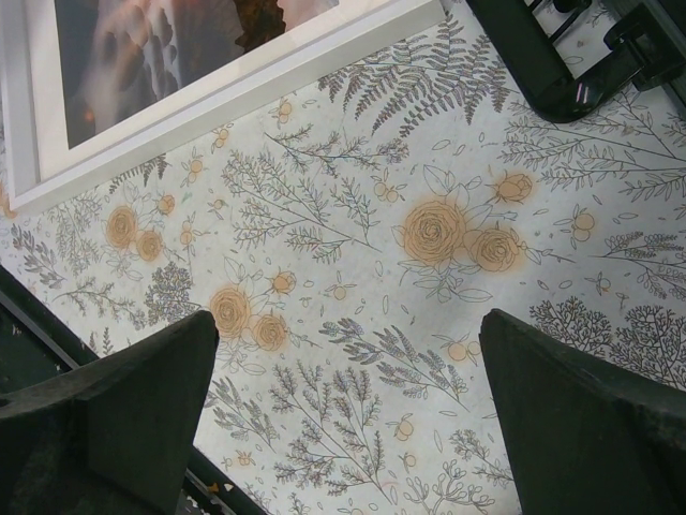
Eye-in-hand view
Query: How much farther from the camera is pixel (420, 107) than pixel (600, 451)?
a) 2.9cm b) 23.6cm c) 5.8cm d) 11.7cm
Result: b
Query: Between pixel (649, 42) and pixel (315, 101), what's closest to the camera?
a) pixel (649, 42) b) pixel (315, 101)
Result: a
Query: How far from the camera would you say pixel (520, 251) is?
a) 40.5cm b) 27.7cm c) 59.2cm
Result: b
